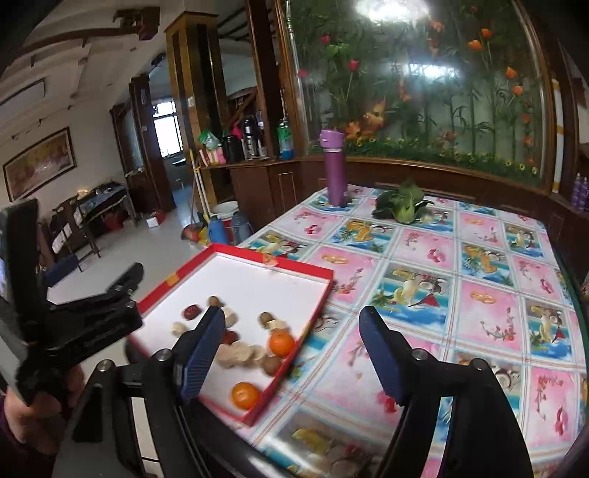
Operator: Estimate the camera's range to the spot at pixel (476, 204).
Robot: 98 centimeters
Operator: Give the 3D distance separating the spot at pixel (153, 136) and the spot at pixel (365, 157).
Robot: 328 centimeters
Operator: From this vantage point, how far off is the spot at pixel (102, 257)?
Robot: 230 centimeters
Operator: what is distance between the spot at pixel (354, 69) and the spot at pixel (417, 287)
Robot: 140 centimeters
Operator: Identify whichever of the spot at pixel (194, 236) and the spot at pixel (354, 69) lies farther from the camera.
Robot: the spot at pixel (194, 236)
Operator: Would you say the spot at pixel (365, 157) is behind the spot at pixel (153, 136), depth-wise, from the camera's view? Reply YES or NO.
Robot: NO
Operator: Tell me how far into the scene the spot at pixel (417, 287) sits, measured from the camera.
Robot: 33 centimeters
